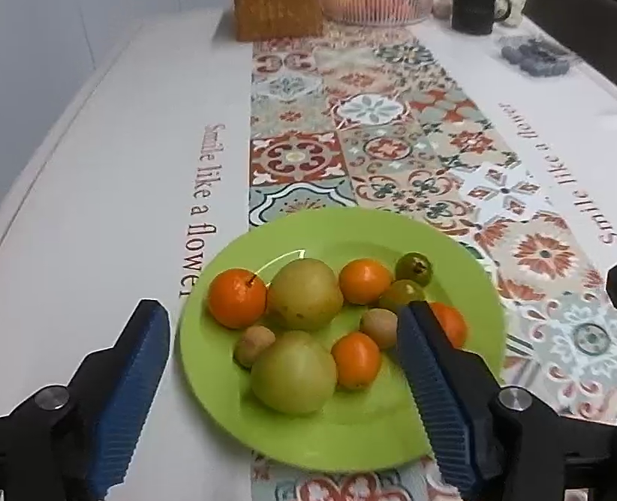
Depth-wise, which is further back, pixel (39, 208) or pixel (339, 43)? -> Pixel (339, 43).
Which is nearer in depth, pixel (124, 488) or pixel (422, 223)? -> Pixel (124, 488).
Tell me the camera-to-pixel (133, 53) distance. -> 30.8 inches.
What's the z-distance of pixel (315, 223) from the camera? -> 14.9 inches.
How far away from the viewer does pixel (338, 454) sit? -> 9.5 inches.
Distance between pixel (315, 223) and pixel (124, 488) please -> 9.8 inches.
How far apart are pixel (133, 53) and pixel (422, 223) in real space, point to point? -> 27.2 inches.
